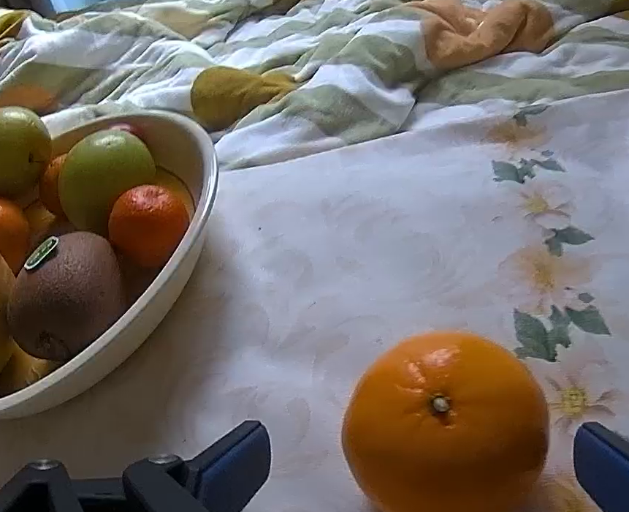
**What distance is there between the surface at 101,187 and the surface at 23,285? Tell me briefly.**
The 3D distance between the surface at 101,187 and the surface at 23,285 comes to 0.062 m.

**What is the depth value of the surface at 101,187? Tell me briefly.**
From the viewpoint of this photo, the surface at 101,187 is 0.236 m away.

**Is the surface at 137,1 farther from the camera than the surface at 533,91? Yes or no?**
yes

